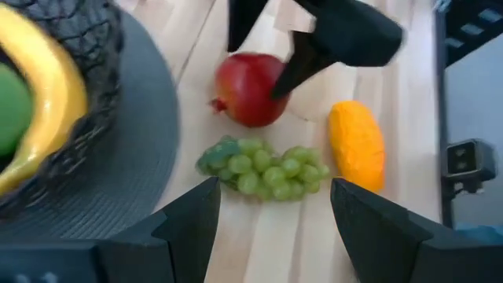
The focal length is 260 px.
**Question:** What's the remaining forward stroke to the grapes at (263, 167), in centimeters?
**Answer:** about 12 cm

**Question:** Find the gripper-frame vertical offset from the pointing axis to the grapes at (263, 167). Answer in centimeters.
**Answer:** 5 cm down

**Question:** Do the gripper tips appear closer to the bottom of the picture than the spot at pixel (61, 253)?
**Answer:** no

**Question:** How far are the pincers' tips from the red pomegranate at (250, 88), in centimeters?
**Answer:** about 15 cm

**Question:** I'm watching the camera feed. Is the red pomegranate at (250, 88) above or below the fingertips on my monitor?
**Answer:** above

